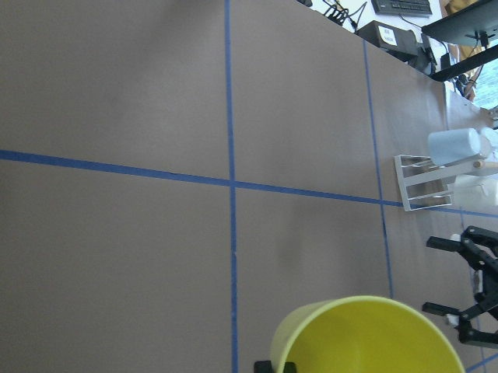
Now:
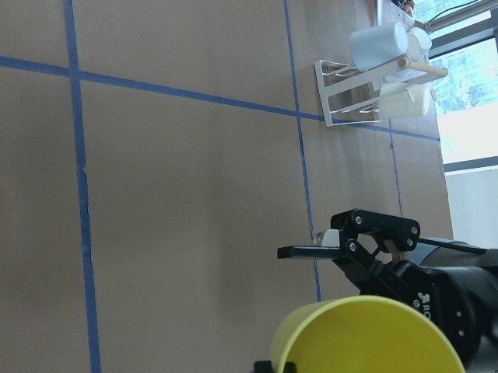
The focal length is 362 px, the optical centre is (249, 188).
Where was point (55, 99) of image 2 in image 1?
[221, 202]
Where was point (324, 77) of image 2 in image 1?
[403, 169]
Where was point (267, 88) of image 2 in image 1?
[357, 182]
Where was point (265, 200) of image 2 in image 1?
[356, 278]
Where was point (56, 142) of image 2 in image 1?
[220, 234]
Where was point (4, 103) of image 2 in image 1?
[193, 208]
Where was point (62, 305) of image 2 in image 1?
[219, 357]
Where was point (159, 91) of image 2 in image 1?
[283, 191]
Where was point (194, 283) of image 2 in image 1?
hidden
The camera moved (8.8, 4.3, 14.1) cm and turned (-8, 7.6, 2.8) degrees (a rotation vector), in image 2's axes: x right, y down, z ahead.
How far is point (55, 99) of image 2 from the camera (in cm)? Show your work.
Match in image 1: (221, 202)
Lens distortion: small
Corrected for the turn = (221, 202) rotated by (8, -7.6, -2.8) degrees = (171, 154)
Parallax in x = 171 - 55 = 116 px
Pixels from centre = 171 - 249 = -78 px
Depth = (focal length * move right - pixels from centre * move ahead) / parallax = (362 * 8.8 - (-78) * 14.1) / 116 = (3185.6 - (-1099.8)) / 116 = 4285.4 / 116 = 36.9 cm
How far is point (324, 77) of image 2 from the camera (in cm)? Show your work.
Match in image 1: (403, 169)
Lens distortion: small
Corrected for the turn = (403, 169) rotated by (8, -7.6, -2.8) degrees = (349, 113)
Parallax in y = 113 - 77 = 36 px
Pixels from centre = 113 - 188 = -75 px
Depth = (focal length * move down - pixels from centre * move ahead) / parallax = (362 * 4.3 - (-75) * 14.1) / 36 = (1556.6 - (-1057.5)) / 36 = 2614.1 / 36 = 72.6 cm
